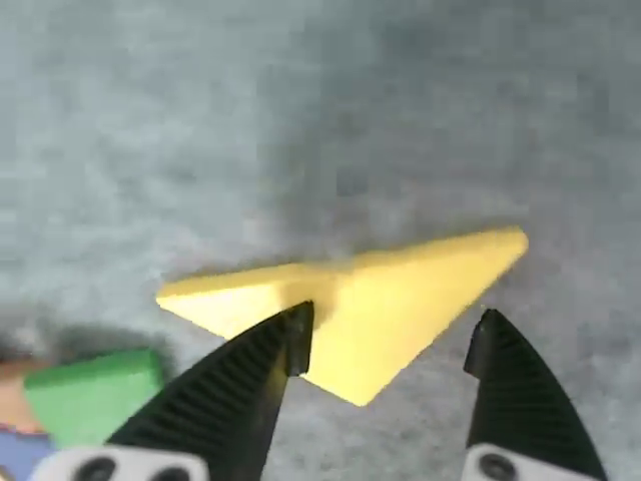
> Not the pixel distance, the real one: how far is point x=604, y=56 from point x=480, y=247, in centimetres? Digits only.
4.2
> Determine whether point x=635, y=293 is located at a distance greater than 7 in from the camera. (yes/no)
no
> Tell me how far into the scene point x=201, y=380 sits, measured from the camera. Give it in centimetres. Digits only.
9.2
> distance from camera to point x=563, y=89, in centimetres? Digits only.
8.4
